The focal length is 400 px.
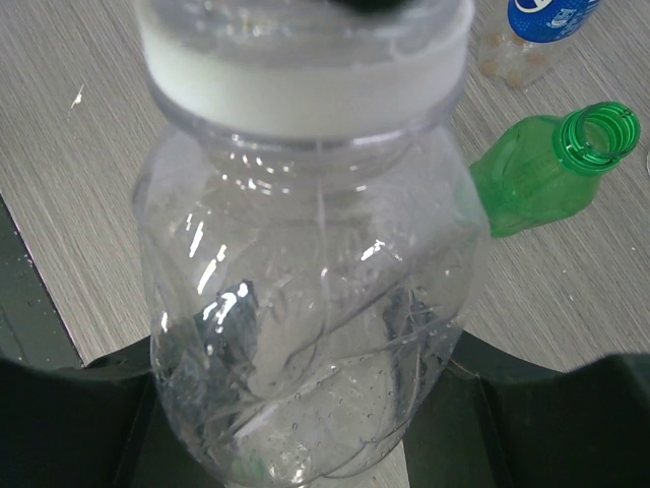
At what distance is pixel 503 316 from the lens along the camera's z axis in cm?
31.5

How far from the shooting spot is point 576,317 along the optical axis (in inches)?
12.30

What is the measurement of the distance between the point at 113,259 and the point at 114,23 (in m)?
0.214

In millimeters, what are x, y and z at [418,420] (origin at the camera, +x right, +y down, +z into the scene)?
(23, 44, 98)

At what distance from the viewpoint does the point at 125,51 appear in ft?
1.158

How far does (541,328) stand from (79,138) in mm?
421

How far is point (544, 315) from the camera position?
12.36 inches

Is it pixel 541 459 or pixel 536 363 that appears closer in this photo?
pixel 541 459

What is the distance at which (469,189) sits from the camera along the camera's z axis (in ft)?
1.079

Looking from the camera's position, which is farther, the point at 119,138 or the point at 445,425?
the point at 119,138

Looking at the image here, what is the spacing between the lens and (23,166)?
0.347m

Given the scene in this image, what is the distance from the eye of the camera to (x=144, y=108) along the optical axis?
13.67 inches

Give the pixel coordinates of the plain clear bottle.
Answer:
[306, 337]

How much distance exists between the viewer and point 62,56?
1.166 ft

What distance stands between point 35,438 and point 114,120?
363 millimetres

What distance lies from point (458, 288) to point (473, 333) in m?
0.038

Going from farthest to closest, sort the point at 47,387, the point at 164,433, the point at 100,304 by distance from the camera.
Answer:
the point at 100,304
the point at 164,433
the point at 47,387

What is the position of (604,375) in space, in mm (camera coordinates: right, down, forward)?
(26, 12, 37)
